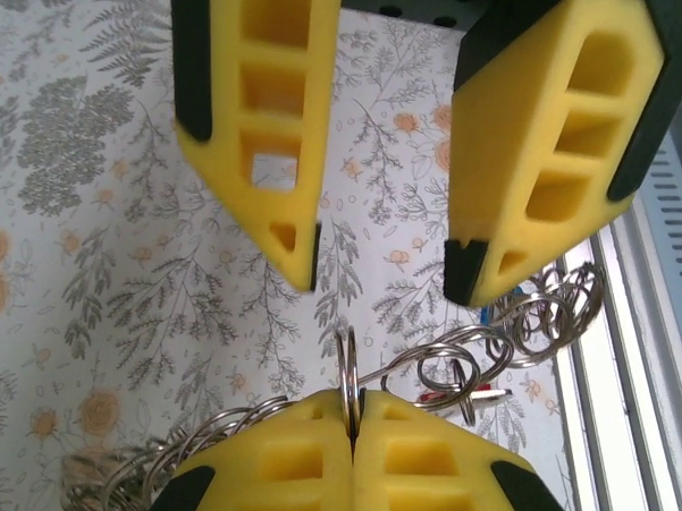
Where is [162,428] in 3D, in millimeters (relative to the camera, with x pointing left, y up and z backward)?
(121, -118, -299)

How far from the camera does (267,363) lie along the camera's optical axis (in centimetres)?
31.3

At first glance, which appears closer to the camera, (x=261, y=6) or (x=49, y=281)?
(x=261, y=6)

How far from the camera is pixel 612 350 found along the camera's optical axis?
12.02 inches

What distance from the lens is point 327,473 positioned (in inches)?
2.40

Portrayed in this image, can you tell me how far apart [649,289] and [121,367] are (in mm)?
387

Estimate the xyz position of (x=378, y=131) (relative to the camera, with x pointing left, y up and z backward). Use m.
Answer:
(-0.033, 0.108, -0.386)

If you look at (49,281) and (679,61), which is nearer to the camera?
(679,61)

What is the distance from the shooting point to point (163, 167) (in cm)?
38.3

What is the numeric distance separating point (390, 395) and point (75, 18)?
552mm

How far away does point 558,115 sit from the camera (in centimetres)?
7.5

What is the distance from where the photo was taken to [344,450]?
0.220 ft

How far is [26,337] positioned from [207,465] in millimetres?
343

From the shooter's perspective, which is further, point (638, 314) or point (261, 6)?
point (638, 314)

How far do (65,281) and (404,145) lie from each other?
0.30m

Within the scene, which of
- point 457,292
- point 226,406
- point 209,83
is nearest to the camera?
point 209,83

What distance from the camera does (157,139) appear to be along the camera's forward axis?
0.40m

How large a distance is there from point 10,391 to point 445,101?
1.357 ft

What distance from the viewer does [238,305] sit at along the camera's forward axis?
33.1cm

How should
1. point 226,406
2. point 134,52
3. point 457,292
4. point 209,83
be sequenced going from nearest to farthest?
point 209,83 < point 457,292 < point 226,406 < point 134,52

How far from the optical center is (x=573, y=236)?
0.08 metres

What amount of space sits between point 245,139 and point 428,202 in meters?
0.29

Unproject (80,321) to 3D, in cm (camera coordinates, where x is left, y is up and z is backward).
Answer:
(19.7, -5.0, -33.2)
